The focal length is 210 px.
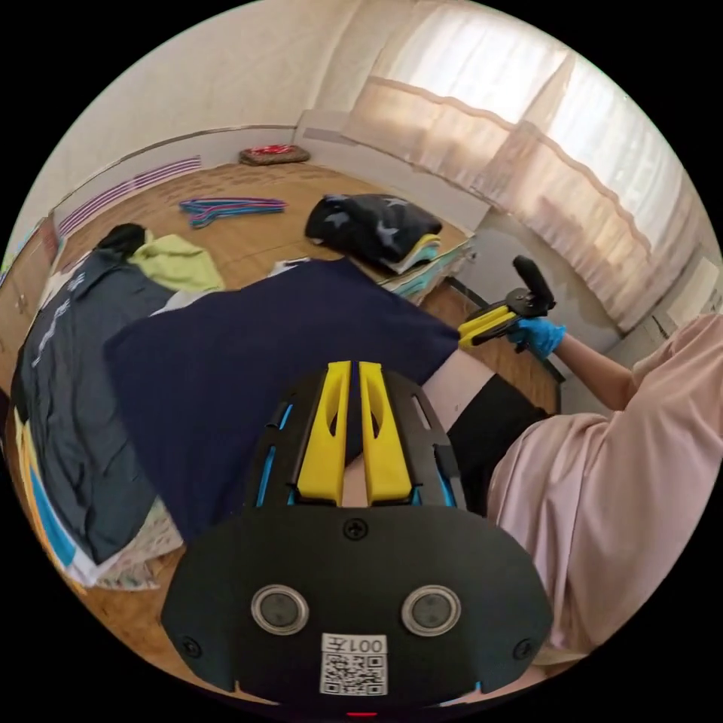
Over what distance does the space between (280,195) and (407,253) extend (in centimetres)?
74.6

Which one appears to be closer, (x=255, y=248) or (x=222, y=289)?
(x=222, y=289)

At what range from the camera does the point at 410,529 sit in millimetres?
46

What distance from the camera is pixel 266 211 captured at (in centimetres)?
58.5

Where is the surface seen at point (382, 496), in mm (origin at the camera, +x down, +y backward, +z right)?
(42, -61, 5)

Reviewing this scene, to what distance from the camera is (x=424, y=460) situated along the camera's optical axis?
0.070 meters

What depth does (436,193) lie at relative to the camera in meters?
1.099

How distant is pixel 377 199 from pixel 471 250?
1.214 metres

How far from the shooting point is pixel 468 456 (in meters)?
0.256

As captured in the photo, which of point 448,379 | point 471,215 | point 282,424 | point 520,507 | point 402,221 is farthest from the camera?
point 471,215

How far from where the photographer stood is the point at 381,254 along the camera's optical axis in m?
0.463

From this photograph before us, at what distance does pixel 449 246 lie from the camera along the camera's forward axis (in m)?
0.824

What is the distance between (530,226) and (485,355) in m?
0.929

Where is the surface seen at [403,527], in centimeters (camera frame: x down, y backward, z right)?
(4.3, -4.6, 1.0)

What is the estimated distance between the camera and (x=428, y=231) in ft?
1.501

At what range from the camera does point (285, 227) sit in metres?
0.553

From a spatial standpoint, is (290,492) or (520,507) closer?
(290,492)

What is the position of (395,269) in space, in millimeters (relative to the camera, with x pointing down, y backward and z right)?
(-236, -484, 73)

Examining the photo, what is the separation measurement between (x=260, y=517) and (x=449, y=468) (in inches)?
2.50

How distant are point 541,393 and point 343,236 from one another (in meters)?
1.760

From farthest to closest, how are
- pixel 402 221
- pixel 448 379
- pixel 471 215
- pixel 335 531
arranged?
pixel 471 215
pixel 402 221
pixel 448 379
pixel 335 531

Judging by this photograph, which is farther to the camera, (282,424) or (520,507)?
(520,507)

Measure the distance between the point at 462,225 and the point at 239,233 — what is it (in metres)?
1.326
